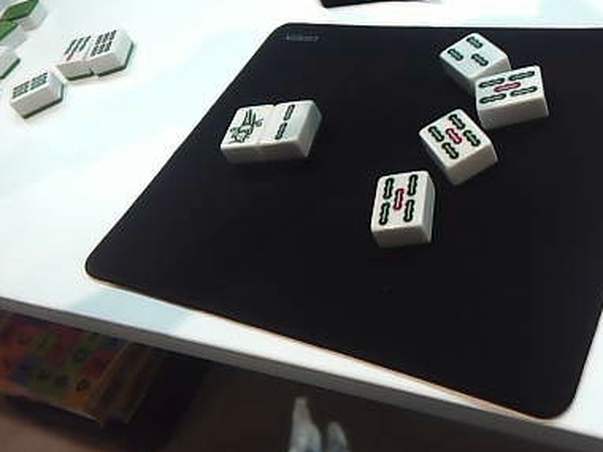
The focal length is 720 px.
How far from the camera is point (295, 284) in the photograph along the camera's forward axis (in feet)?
1.50

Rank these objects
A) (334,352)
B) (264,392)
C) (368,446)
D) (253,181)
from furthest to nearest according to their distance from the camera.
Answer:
(264,392) → (368,446) → (253,181) → (334,352)

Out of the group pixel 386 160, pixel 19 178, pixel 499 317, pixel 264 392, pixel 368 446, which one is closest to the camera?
pixel 499 317

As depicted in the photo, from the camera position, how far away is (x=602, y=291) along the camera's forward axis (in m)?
0.36

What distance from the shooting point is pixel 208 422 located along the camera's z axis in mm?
1391

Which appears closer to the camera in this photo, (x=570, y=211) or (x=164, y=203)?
(x=570, y=211)

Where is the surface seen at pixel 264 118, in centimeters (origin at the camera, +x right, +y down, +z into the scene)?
(-2.8, -8.1, 54.5)

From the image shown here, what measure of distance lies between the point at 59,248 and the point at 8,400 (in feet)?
3.55

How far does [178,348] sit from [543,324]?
0.24m

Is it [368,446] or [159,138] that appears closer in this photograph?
[159,138]

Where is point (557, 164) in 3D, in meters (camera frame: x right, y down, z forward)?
(0.157, -0.037, 0.428)

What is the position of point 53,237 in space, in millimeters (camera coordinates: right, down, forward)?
(-193, 7, 600)

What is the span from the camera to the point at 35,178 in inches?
26.34

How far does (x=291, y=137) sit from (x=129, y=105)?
0.23 metres

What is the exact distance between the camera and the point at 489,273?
1.316 feet

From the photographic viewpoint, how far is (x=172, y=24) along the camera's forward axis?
2.505ft

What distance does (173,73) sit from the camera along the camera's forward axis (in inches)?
27.30

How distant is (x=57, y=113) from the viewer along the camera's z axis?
73.3 centimetres

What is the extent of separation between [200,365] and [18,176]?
33.13 inches

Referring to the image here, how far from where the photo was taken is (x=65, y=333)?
4.542 feet

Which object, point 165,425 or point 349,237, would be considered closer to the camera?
point 349,237

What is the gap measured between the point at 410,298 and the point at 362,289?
0.106 feet

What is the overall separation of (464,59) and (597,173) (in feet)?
0.44
